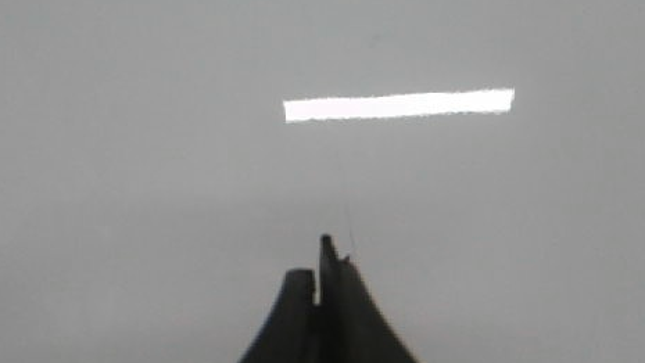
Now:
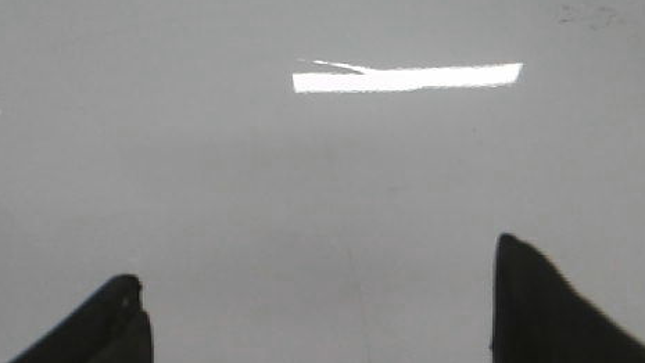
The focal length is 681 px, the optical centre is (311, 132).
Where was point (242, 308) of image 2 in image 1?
[200, 182]
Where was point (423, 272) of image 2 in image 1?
[415, 133]
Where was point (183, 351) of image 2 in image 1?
[131, 237]
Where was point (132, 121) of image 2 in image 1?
out of view
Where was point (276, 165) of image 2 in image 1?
[239, 12]
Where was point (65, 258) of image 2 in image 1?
out of view
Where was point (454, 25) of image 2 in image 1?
out of view
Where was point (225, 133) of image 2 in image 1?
out of view
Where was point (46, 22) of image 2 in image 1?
out of view
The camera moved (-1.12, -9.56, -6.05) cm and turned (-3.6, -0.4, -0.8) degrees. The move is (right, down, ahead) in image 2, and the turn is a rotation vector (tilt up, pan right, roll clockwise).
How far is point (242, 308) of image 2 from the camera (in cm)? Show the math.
In image 1: (200, 182)
Lens distortion: small
With the camera's turn undone = (200, 182) rotated by (3.6, 0.4, 0.8) degrees = (205, 138)
Disparity in y = 138 − 308 = -170 px
Pixels from centre = 138 − 132 = 6 px
Depth = (focal length × move down − pixels from centre × move ahead) / disparity = (681 × (-9.56) − 6 × (-6.05)) / (-170) = (-6510.36 − (-36.3)) / (-170) = -6474.06 / (-170) = 38.1 cm
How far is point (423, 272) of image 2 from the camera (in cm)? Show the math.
In image 1: (415, 133)
Lens distortion: small
With the camera's turn undone = (415, 133) rotated by (3.6, 0.4, 0.8) degrees = (420, 92)
Disparity in y = 92 − 272 = -180 px
Pixels from centre = 92 − 132 = -40 px
Depth = (focal length × move down − pixels from centre × move ahead) / disparity = (681 × (-9.56) − (-40) × (-6.05)) / (-180) = (-6510.36 − 242) / (-180) = -6752.36 / (-180) = 37.5 cm
